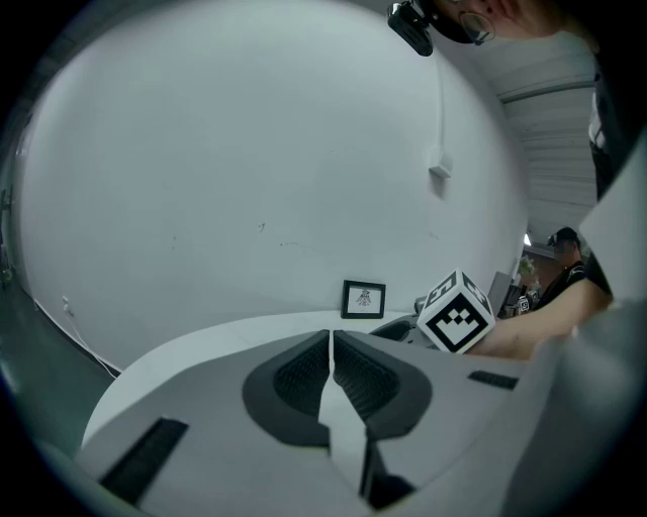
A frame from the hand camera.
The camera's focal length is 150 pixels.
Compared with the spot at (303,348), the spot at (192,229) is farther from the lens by 24 cm.
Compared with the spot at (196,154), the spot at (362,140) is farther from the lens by 9 cm.
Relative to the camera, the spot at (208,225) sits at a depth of 33 cm.
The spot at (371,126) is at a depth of 36 cm.
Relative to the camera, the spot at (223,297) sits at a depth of 38 cm.
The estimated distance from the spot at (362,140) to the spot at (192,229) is 52 cm.
